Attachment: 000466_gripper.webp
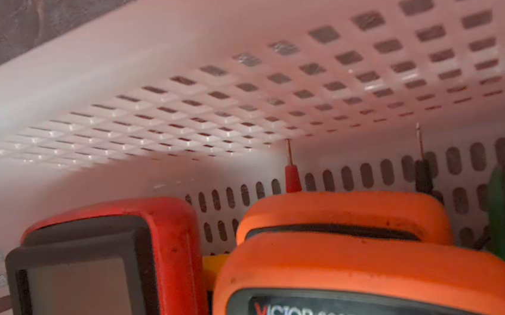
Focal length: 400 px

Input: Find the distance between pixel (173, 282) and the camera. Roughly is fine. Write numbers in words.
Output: One hundred fifty-five millimetres
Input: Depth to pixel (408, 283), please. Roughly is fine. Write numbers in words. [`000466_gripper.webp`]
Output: Eighty millimetres
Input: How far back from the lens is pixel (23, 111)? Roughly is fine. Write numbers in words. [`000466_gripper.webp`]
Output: One hundred forty-five millimetres
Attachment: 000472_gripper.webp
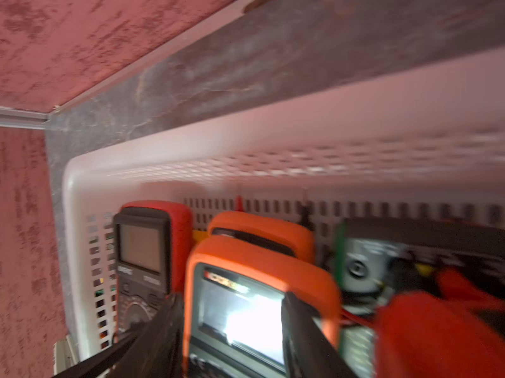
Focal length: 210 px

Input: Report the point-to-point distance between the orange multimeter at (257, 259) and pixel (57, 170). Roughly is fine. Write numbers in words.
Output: Five hundred ninety millimetres
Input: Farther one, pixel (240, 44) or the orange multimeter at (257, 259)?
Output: Pixel (240, 44)
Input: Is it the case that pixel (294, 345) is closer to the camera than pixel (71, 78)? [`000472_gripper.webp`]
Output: Yes
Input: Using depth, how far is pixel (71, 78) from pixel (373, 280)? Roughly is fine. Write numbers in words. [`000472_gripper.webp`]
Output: Five hundred two millimetres
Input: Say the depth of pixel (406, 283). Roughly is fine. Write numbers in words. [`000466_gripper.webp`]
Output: Eighty-one millimetres
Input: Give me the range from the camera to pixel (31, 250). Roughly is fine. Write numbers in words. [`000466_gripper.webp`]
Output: One hundred ninety-four millimetres
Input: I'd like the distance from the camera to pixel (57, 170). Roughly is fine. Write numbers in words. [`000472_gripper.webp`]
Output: Four hundred sixty millimetres
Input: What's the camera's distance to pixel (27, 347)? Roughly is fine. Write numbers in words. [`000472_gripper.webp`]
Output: Five hundred eight millimetres
